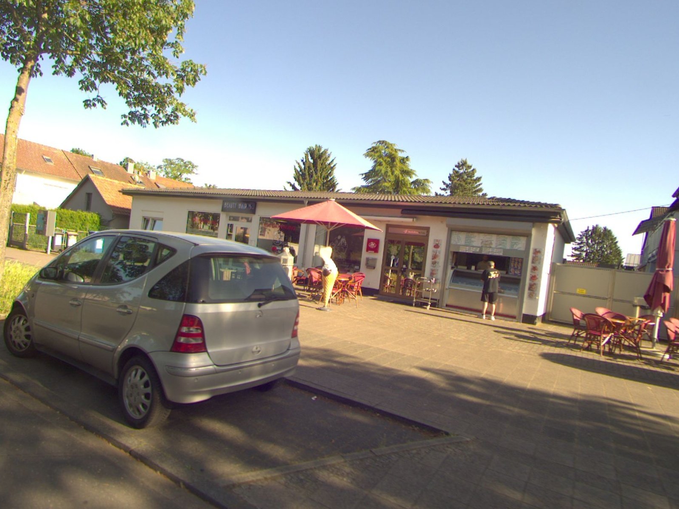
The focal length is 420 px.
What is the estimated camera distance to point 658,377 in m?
7.31

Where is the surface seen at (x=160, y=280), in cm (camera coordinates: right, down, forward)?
(-147, 20, 342)

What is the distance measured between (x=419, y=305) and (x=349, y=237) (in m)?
6.55

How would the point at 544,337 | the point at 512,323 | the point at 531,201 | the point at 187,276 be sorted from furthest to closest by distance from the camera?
the point at 531,201 → the point at 512,323 → the point at 544,337 → the point at 187,276

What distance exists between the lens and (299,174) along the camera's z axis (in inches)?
2493

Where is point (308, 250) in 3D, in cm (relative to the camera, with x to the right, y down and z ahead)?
(-126, -16, 1690)

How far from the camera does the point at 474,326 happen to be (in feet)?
35.7

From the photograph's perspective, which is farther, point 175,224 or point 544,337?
point 175,224

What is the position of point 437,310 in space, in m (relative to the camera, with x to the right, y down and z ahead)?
(3.10, 1.72, 13.28)

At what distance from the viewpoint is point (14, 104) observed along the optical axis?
7612 millimetres

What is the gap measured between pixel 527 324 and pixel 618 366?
15.7 feet

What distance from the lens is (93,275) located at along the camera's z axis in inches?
154

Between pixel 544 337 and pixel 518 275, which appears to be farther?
pixel 518 275

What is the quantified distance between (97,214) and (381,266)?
17.8 m

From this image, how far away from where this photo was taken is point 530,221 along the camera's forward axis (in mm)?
12499

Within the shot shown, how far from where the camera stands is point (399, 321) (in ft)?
33.8

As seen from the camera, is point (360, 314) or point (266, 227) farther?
point (266, 227)

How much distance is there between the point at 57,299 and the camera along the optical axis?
4149mm

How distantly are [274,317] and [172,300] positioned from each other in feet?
3.06

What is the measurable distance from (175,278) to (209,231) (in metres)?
17.3

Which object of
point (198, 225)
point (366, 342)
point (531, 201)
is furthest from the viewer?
point (198, 225)

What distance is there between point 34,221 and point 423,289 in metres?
19.4

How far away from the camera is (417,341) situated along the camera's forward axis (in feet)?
26.1
